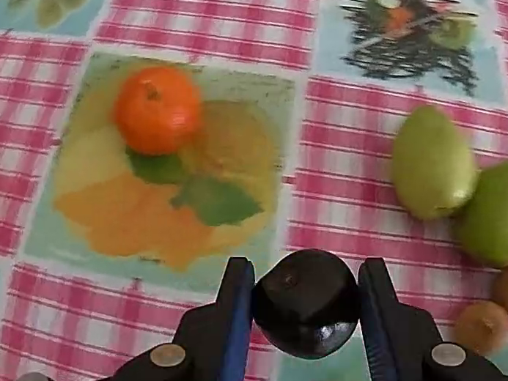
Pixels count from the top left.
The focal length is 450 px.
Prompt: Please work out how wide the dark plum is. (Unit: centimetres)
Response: about 2.9 centimetres

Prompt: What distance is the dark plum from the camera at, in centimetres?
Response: about 10.8 centimetres

